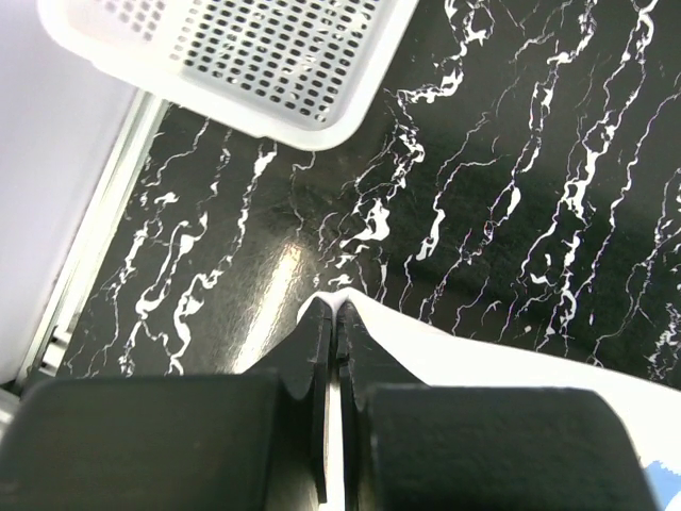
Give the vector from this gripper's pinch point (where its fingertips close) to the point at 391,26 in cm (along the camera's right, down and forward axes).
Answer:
(3.6, -18.3, 14.0)

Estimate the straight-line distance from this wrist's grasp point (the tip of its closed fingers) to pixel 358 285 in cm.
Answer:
25.0

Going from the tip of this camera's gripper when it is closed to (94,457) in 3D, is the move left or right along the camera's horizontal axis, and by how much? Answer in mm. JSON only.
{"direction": "left", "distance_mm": 16}

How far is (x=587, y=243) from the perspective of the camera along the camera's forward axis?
385 millimetres

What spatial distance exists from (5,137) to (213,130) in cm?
16.7

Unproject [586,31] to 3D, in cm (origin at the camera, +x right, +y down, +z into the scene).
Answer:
(22.8, -21.3, 38.2)

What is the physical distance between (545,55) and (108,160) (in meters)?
0.441

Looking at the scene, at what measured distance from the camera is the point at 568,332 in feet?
1.271

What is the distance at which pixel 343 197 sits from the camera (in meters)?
0.399

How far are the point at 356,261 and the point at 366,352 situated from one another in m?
0.303

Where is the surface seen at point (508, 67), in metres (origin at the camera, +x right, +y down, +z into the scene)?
(0.156, -0.181, 0.387)

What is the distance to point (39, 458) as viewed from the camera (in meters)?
0.030

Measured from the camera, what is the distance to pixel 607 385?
373mm

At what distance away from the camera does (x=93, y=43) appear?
31.2 centimetres

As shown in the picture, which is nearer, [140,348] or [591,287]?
[591,287]

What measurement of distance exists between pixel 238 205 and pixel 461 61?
25.3 centimetres

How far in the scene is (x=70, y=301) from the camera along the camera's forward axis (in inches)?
16.84

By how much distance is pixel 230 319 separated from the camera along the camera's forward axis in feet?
1.336

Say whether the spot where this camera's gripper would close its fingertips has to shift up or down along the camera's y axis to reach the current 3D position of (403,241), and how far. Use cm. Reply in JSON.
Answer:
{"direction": "up", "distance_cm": 3.7}

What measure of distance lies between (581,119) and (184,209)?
388 mm

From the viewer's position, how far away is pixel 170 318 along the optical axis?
16.18 inches

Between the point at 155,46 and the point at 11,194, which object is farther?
the point at 155,46

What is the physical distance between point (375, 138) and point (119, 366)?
0.340 metres

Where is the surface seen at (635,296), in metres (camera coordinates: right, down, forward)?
(0.274, 0.035, 0.383)
